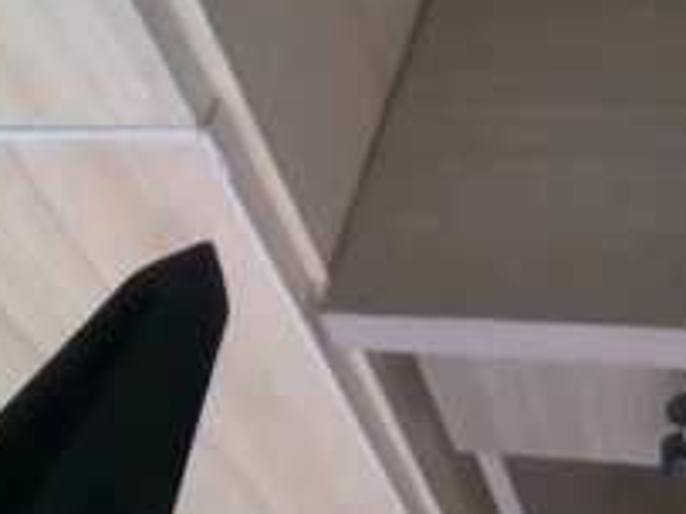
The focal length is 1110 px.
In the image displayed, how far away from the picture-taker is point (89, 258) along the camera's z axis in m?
0.497

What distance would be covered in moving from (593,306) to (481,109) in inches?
5.32

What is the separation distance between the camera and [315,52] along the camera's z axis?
47.8 cm

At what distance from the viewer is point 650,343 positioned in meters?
0.428

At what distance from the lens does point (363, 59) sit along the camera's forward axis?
0.524 metres

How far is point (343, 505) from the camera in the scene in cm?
63.3

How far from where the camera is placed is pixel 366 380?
20.86 inches

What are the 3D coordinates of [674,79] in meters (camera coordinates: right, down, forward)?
(0.159, -0.085, 0.514)

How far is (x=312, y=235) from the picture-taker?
0.477 metres

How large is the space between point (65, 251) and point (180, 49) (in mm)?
135

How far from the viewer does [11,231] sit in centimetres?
49.6

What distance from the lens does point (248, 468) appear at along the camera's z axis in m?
0.621

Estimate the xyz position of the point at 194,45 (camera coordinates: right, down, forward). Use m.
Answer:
(-0.050, -0.073, 0.404)

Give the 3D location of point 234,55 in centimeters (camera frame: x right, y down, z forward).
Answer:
(-3.7, -7.2, 41.4)
